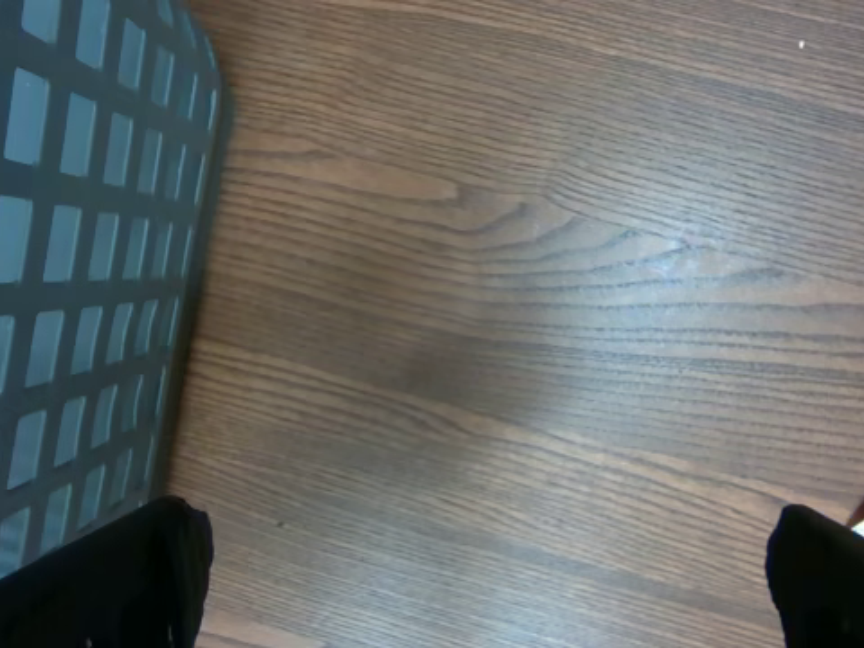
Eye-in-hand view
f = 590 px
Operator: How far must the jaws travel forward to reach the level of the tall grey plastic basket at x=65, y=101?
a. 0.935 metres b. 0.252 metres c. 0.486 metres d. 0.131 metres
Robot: d
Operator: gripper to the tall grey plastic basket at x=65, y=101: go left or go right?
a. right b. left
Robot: b
